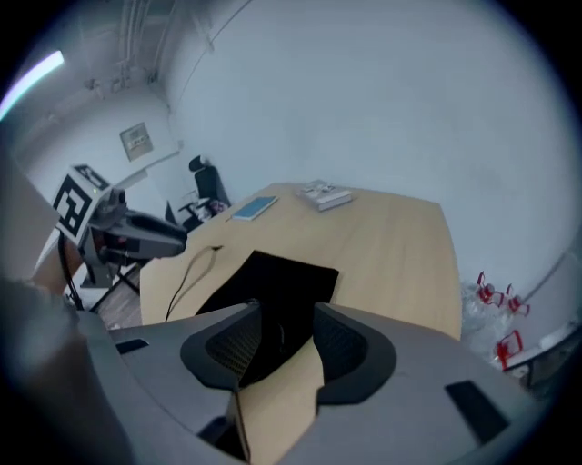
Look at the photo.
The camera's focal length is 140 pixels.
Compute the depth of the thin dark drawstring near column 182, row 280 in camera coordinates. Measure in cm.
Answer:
The thin dark drawstring near column 182, row 280 sits about 35.5 cm away.
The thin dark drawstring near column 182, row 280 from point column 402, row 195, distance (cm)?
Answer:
92.8 cm or so.
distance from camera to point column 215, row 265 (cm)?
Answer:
It's 38.5 cm away.
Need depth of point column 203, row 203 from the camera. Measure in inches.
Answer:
Approximately 57.5 in.
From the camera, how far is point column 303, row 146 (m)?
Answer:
0.698 m or so.
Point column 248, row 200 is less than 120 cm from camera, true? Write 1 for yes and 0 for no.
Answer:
1
